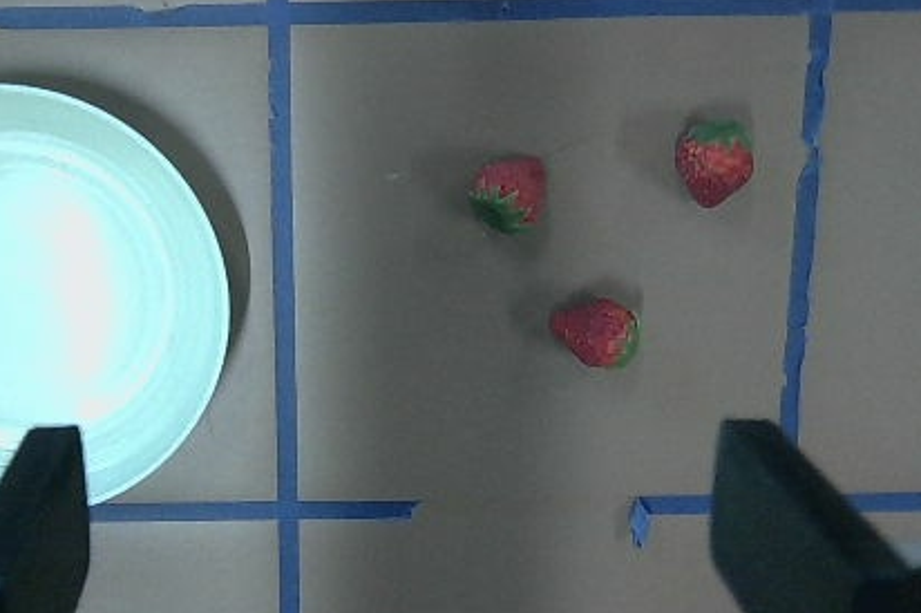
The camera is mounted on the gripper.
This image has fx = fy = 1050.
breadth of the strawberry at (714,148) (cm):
3.0
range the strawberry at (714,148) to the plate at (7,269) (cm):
31.6
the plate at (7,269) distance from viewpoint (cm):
47.8
